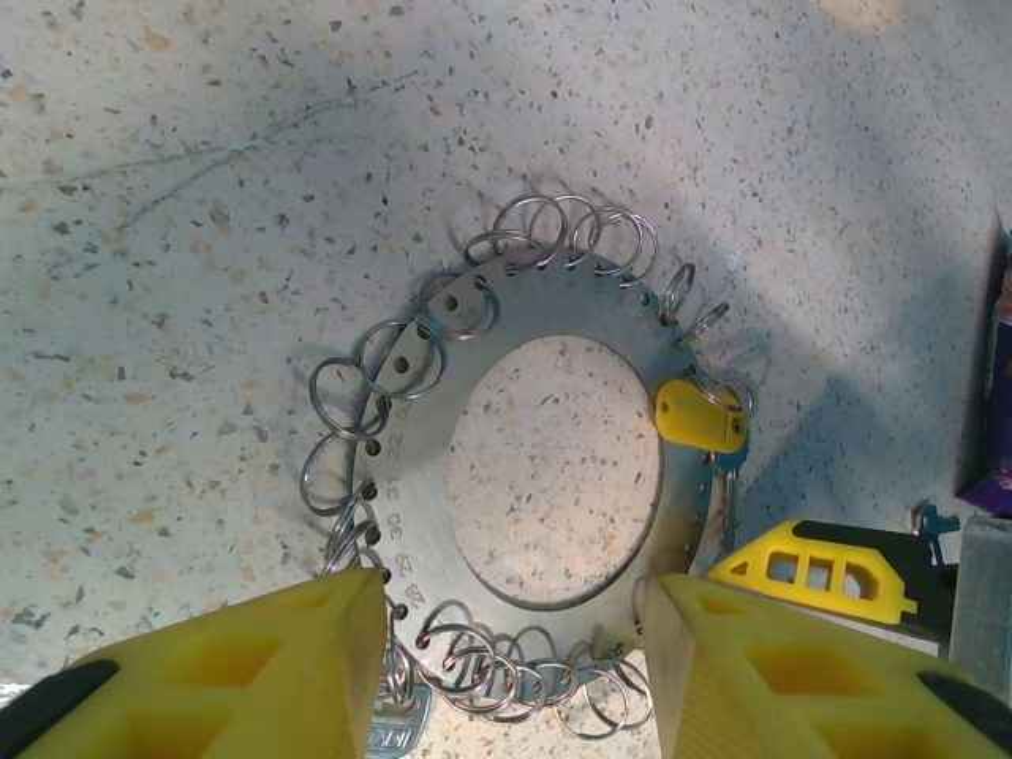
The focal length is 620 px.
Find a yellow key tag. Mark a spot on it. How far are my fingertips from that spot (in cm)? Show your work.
Where the fingertips would meet: at (514, 604), depth ≈ 9.3 cm
Yellow key tag: at (690, 419), depth ≈ 21.8 cm
Forward = object depth - fingertip depth = 21.8 - 9.3 = 12.5 cm
Right of the fingertips ≈ 6.4 cm
Down from the fingertips ≈ -2.0 cm
Distance = √(forward² + right² + down²) = √(12.5² + 6.4² + (-2.0)²) = 14.2 cm
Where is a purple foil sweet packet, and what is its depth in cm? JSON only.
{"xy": [992, 494], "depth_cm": 34.6}
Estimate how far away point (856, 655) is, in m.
0.066
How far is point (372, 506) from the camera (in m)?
0.162
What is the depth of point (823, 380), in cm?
27.4
